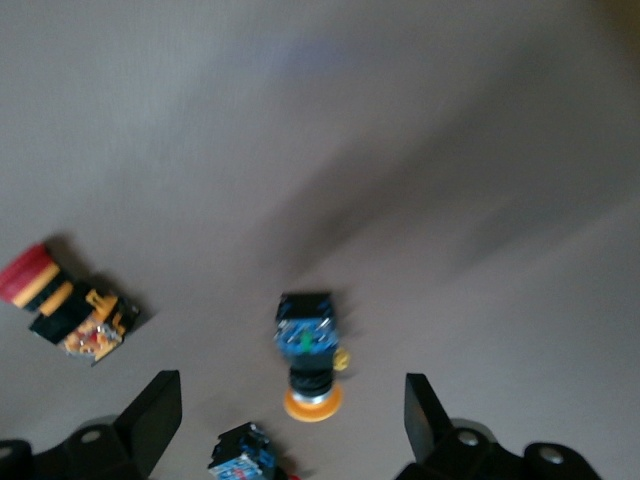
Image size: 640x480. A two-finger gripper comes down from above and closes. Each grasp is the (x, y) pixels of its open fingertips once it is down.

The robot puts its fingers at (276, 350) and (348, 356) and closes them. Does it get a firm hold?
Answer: Yes

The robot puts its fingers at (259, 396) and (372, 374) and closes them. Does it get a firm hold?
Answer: Yes

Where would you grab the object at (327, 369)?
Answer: [[272, 350], [352, 347]]

